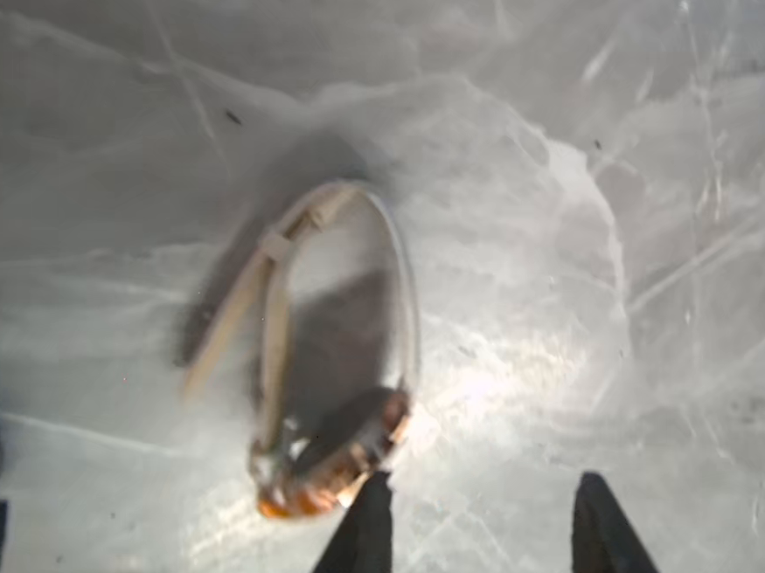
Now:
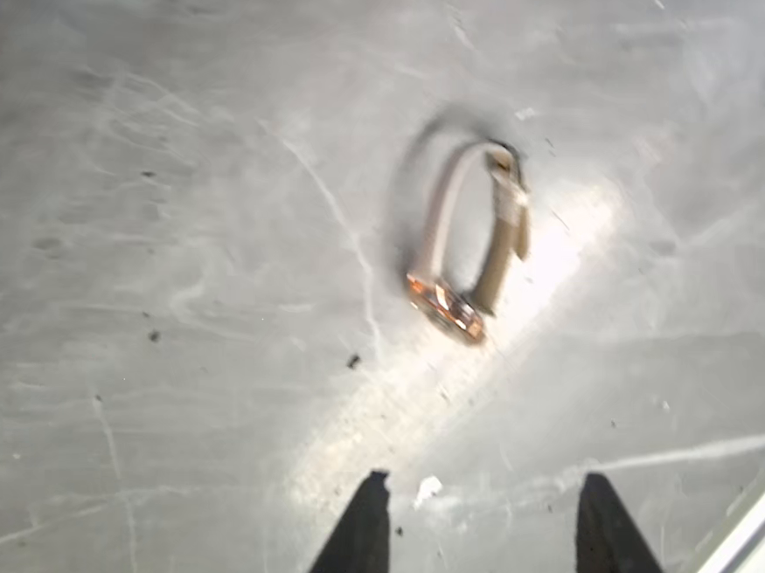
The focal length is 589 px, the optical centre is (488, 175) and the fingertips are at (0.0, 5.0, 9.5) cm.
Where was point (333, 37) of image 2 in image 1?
[655, 506]
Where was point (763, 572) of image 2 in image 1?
out of view
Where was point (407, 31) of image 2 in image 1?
[715, 512]
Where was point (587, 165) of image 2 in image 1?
out of view
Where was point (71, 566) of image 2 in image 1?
out of view
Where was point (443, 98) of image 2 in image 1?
out of view
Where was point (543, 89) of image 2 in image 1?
out of view
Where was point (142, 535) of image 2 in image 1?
out of view
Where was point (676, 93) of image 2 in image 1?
out of view
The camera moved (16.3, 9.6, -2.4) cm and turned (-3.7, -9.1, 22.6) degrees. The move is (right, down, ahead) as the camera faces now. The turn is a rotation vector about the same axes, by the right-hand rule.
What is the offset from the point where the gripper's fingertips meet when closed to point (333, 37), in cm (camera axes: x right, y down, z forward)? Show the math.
Same point in image 1: (655, 506)
Lens distortion: small
With the camera's turn undone = (655, 506) rotated by (3.7, 9.1, -22.6) degrees = (868, 370)
Shift in x = 868 - 333 = 535 px
Pixels from centre = 868 - 488 = 380 px
Depth = (focal length · move right - pixels from centre · move ahead) / shift = (589 · 16.3 - 380 · (-2.4)) / 535 = (9600.7 - (-912)) / 535 = 10512.7 / 535 = 19.6 cm
Right of the camera ≈ -5.2 cm
Down from the camera ≈ -4.3 cm
From the fingertips = (right, down, depth) - fingertips = (-5.2, -4.3, 19.6) - (0.0, 5.0, 9.5) = (-5.2, -9.3, 10.1) cm
Would closing now pinch that exact spot? no
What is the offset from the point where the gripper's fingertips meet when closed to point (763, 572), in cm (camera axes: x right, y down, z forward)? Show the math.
Same point in image 1: out of view, so can't triangulate
Depth by eye ≈ 28.6 cm
Right of the camera ≈ 13.4 cm
Down from the camera ≈ 18.1 cm
From the fingertips = (right, down, depth) - fingertips = (13.4, 18.1, 28.6) - (0.0, 5.0, 9.5) = (13.4, 13.1, 19.1) cm
Would closing now pinch that exact spot? no
